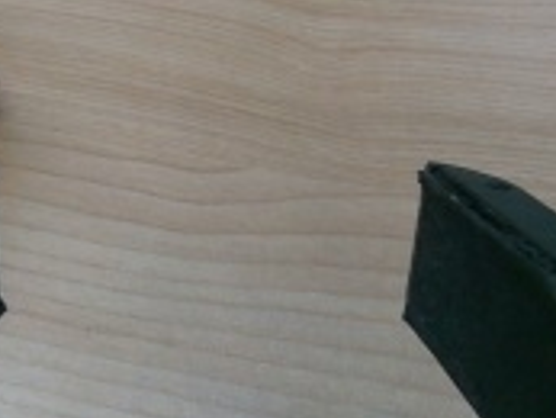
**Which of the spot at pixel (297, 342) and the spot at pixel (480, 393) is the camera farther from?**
spot at pixel (297, 342)

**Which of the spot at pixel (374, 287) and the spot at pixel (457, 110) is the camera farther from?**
spot at pixel (457, 110)

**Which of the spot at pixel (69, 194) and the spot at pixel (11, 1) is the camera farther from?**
spot at pixel (11, 1)

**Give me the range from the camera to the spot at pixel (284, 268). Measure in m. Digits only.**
0.165

